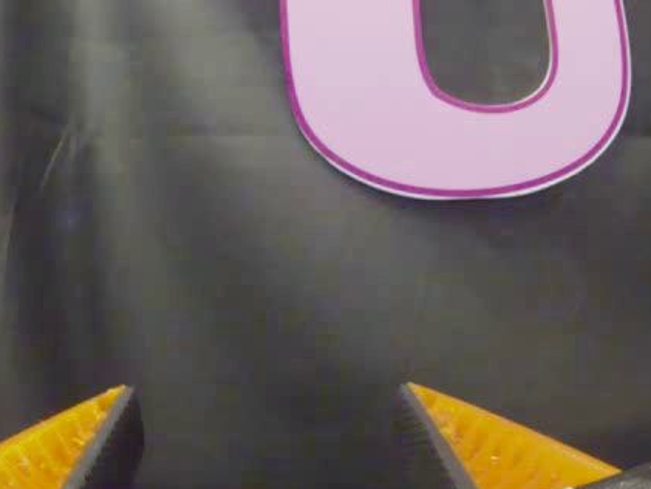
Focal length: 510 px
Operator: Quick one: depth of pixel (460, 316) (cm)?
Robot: 34.7 centimetres
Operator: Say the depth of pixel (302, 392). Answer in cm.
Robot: 36.4 centimetres
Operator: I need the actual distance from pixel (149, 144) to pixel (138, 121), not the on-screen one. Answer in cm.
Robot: 2.1 centimetres
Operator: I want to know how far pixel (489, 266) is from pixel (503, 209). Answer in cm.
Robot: 4.6 centimetres
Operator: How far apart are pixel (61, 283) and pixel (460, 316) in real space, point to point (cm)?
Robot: 28.7 centimetres
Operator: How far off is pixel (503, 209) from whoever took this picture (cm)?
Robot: 33.3 centimetres
